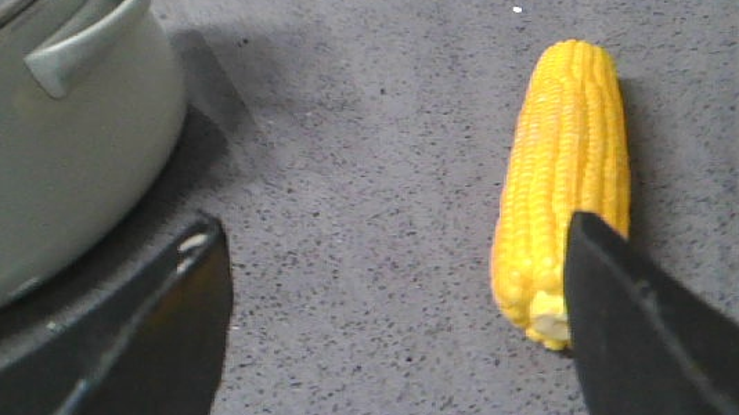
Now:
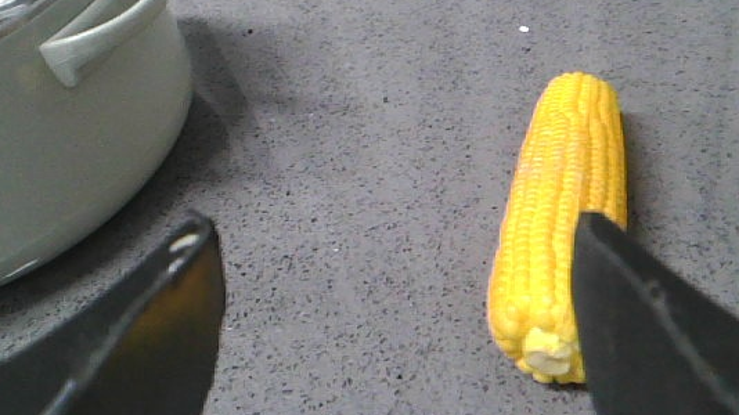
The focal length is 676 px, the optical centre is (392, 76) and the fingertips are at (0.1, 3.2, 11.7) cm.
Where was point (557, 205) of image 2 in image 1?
[554, 167]
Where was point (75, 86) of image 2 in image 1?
[63, 97]
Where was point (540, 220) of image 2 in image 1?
[538, 183]
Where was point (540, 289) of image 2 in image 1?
[541, 251]
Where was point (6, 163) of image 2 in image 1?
out of view
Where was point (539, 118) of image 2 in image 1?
[533, 87]
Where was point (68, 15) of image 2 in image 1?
[51, 26]
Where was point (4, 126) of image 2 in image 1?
out of view
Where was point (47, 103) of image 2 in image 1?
[35, 115]
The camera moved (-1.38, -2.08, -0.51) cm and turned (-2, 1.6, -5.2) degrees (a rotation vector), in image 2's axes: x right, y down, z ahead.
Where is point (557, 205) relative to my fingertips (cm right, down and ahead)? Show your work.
In image 1: (554, 167)
Lens distortion: small
Without the rotation = (554, 167) rotated by (2, -1.6, 5.2) degrees = (526, 156)
Parallax in y = 156 - 205 = -49 px
Pixels from centre = 156 - 76 = 80 px
Depth = (focal length * move down - pixels from centre * move ahead) / parallax = (676 * (-2.08) - 80 * (-0.51)) / (-49) = (-1406.08 - (-40.8)) / (-49) = -1365.28 / (-49) = 27.9 cm
Right of the camera = (x - centre x) * depth / focal length = (557 - 392) * 27.9 / 676 = 6.8 cm
Down from the camera = (y - centre y) * depth / focal length = (205 - 76) * 27.9 / 676 = 5.3 cm
From the fingertips = (right, down, depth) - fingertips = (6.8, 5.3, 27.9) - (0.1, 3.2, 11.7) = (6.7, 2.1, 16.2) cm
Is that point where the fingertips would close? no
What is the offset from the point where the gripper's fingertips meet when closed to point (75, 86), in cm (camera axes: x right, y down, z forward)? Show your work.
In image 1: (63, 97)
Lens distortion: small
Without the rotation = (63, 97) rotated by (2, -1.6, 5.2) degrees = (40, 42)
Parallax in y = 42 - 86 = -44 px
Pixels from centre = 42 - 76 = -34 px
Depth = (focal length * move down - pixels from centre * move ahead) / parallax = (676 * (-2.08) - (-34) * (-0.51)) / (-44) = (-1406.08 - 17.34) / (-44) = -1423.42 / (-44) = 32.4 cm
Right of the camera = (x - centre x) * depth / focal length = (75 - 392) * 32.4 / 676 = -15.2 cm
Down from the camera = (y - centre y) * depth / focal length = (86 - 76) * 32.4 / 676 = 0.5 cm
From the fingertips = (right, down, depth) - fingertips = (-15.2, 0.5, 32.4) - (0.1, 3.2, 11.7) = (-15.3, -2.7, 20.7) cm
Is that point where the fingertips would close? no
